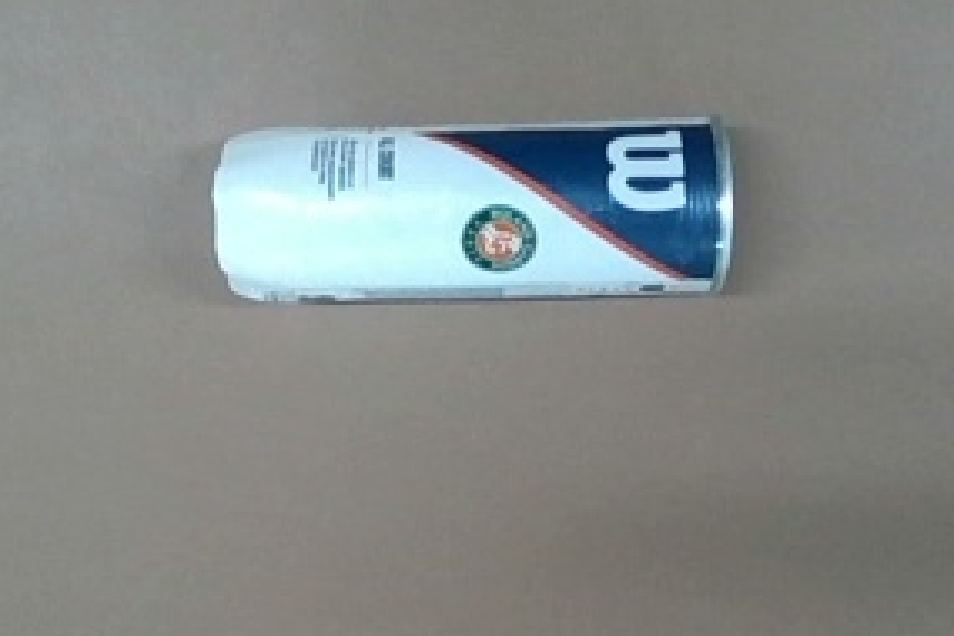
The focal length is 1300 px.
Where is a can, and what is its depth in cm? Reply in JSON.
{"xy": [590, 205], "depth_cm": 51.9}
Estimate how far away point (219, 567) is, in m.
0.618
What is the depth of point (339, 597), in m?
0.617
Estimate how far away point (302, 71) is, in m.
0.593
